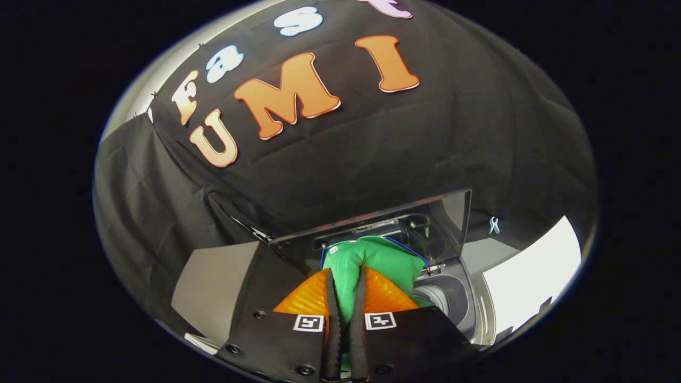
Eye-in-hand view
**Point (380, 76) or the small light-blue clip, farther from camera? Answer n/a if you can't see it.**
small light-blue clip

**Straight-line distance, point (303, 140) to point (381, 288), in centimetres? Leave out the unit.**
70.7

